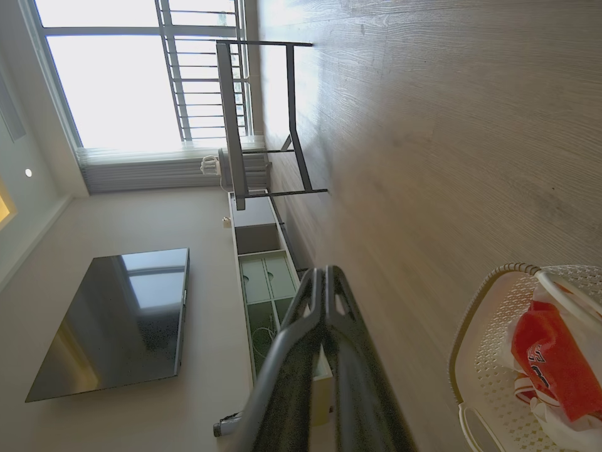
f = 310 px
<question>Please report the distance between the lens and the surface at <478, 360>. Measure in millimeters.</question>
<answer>Somewhere near 448 mm.</answer>
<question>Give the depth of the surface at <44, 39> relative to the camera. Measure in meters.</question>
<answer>About 2.845 m from the camera.</answer>
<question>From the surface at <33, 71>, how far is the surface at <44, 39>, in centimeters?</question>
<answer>About 34.9 cm, straight-line.</answer>
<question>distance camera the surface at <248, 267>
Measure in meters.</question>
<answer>Its depth is about 1.947 m.</answer>
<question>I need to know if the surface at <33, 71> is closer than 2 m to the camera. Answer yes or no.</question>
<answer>no</answer>
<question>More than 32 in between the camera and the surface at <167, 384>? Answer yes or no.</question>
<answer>yes</answer>
